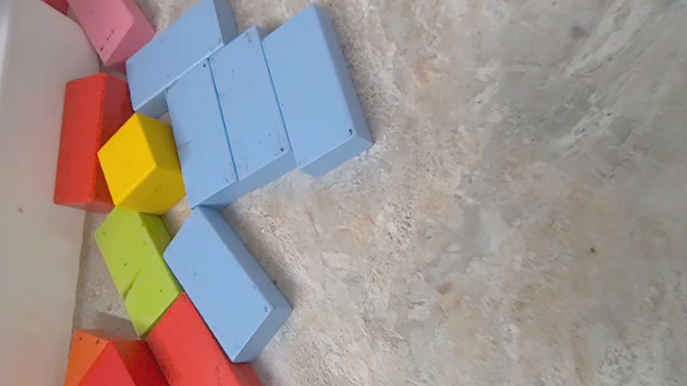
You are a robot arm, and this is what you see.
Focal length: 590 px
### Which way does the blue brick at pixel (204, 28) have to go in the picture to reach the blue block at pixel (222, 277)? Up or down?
down

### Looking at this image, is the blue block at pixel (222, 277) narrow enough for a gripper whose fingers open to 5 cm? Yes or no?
yes

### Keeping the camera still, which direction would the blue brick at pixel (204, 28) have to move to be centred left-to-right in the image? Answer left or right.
right

